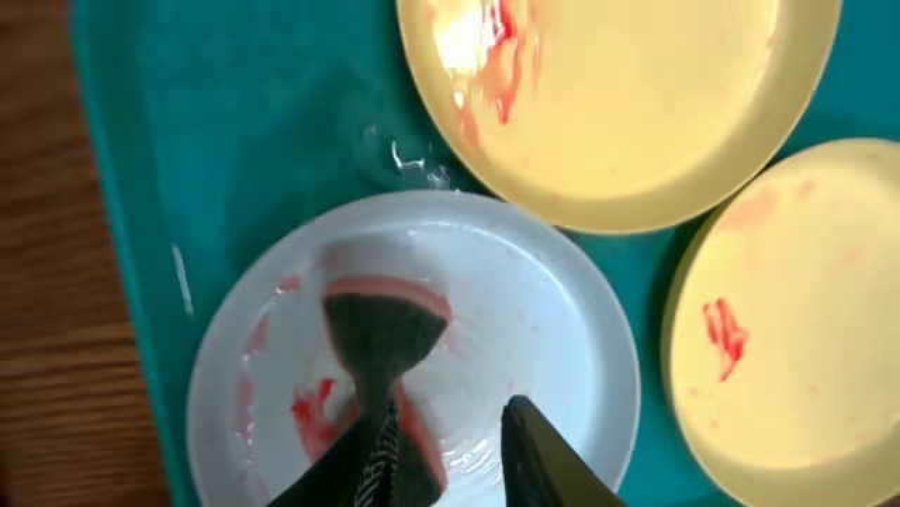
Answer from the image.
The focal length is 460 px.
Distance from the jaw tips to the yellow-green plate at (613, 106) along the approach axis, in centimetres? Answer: The yellow-green plate at (613, 106) is 14.0 centimetres ahead.
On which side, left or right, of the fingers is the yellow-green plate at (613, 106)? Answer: It's right for the yellow-green plate at (613, 106).
